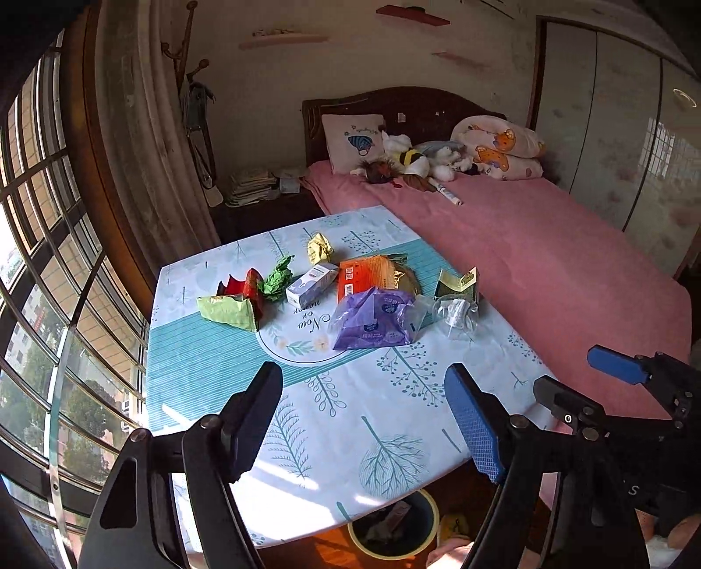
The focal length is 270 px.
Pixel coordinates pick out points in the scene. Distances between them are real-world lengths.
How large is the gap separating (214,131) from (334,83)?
0.786 metres

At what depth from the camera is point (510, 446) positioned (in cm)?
7.1

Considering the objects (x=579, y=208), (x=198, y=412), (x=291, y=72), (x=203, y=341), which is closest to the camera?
(x=198, y=412)

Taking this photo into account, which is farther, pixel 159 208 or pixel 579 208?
pixel 579 208

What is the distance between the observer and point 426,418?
369 millimetres

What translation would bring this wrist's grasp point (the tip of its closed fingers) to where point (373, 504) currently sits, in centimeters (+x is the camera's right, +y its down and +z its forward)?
(1.6, 22.5, 14.8)

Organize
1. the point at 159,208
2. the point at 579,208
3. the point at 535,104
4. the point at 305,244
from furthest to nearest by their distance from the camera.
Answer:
the point at 535,104, the point at 579,208, the point at 159,208, the point at 305,244

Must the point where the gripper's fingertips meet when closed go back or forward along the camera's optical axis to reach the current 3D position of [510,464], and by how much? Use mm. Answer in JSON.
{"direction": "back", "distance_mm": 66}

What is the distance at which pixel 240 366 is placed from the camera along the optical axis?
41.7cm

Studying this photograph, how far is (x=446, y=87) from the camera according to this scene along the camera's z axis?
1557 millimetres

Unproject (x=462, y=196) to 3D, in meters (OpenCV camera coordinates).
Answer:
(0.515, -0.535, 1.246)

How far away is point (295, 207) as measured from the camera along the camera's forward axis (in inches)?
51.49

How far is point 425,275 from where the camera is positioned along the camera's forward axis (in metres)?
0.585

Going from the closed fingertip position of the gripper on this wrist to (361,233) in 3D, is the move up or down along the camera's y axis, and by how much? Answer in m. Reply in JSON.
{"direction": "up", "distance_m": 0.215}

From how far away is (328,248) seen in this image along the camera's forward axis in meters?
0.574

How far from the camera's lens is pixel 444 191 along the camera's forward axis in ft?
4.044

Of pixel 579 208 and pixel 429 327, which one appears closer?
pixel 429 327

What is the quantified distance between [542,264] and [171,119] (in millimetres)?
1566

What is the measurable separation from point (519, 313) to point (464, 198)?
78.2 cm

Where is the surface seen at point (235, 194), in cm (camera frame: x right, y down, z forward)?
(-64.4, -55.4, 122.2)

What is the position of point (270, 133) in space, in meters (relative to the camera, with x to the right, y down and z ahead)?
(-0.545, -1.009, 1.349)

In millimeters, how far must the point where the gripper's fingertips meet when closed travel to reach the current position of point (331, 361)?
314

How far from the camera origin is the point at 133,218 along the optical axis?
730 millimetres

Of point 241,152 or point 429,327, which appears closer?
point 429,327

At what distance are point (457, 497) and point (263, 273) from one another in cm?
98.7

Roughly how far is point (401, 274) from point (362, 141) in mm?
1167

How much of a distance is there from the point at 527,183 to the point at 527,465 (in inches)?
85.31
